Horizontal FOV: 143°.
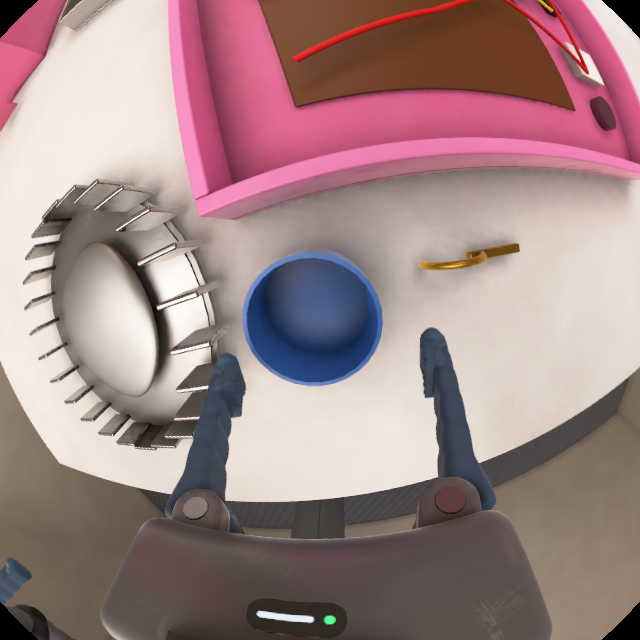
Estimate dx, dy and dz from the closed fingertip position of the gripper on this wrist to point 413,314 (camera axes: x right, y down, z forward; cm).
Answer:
(7.2, -3.3, 3.0)

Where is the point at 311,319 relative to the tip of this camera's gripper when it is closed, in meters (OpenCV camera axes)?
(-0.013, -0.029, 0.032)

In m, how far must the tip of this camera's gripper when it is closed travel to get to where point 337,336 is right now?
0.040

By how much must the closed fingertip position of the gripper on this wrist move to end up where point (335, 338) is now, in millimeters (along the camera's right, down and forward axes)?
(7, -14, 36)

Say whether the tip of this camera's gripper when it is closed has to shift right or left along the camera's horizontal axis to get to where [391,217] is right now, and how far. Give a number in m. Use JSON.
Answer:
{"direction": "right", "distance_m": 0.048}

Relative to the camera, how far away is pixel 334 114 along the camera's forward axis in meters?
0.143

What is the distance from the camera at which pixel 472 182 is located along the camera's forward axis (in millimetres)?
164

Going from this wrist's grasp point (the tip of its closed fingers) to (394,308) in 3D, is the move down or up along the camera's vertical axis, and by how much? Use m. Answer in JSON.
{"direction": "up", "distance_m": 0.038}

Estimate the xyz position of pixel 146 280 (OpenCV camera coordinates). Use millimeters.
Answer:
(-159, -36, 196)

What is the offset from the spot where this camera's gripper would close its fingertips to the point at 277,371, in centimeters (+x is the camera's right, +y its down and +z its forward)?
(-3.5, 0.7, -0.2)

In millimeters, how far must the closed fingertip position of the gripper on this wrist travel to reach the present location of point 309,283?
63

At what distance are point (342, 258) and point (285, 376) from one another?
3.45 inches

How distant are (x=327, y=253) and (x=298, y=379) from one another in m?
0.087

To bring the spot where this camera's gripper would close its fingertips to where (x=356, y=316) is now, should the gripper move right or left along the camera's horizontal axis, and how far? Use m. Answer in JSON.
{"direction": "right", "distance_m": 0.023}

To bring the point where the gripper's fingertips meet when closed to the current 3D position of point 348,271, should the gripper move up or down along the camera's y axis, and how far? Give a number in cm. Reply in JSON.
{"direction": "up", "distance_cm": 6.6}

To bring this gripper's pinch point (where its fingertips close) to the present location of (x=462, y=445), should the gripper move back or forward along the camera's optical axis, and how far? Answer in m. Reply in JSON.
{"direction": "back", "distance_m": 0.102}

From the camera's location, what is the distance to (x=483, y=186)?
16.4cm

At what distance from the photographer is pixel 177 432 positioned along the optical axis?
206 mm

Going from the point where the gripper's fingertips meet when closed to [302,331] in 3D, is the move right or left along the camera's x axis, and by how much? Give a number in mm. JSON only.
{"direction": "left", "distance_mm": 20}

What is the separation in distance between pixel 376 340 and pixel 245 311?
86mm
